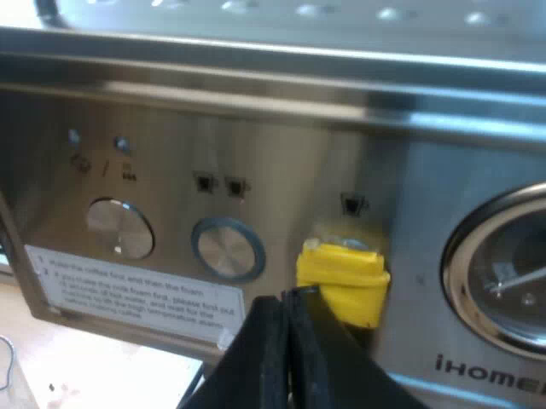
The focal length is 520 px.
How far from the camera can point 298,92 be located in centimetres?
10.9

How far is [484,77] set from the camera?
10.0cm

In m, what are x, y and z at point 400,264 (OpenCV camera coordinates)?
(0.028, 0.012, 0.124)

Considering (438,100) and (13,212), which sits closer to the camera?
(438,100)

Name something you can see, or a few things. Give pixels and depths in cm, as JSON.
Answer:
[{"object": "yellow button", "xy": [342, 271], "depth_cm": 12.5}, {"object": "black-printed white label", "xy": [136, 294], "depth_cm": 15.4}]

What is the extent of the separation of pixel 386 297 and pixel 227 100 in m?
0.062

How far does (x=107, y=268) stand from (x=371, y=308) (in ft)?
0.252

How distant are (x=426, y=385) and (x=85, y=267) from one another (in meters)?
0.103

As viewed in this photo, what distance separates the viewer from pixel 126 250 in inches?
5.76

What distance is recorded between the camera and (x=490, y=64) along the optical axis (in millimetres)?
100

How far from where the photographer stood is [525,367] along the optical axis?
0.415 feet

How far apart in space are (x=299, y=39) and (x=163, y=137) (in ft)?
0.128

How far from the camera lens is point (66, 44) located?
0.389ft

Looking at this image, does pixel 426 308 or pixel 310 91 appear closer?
pixel 310 91

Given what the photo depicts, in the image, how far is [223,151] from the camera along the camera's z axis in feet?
0.397

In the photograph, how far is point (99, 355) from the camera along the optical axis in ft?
1.491

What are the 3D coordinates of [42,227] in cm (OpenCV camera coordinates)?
(-7.0, 0.4, 15.4)

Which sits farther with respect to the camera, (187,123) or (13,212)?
(13,212)
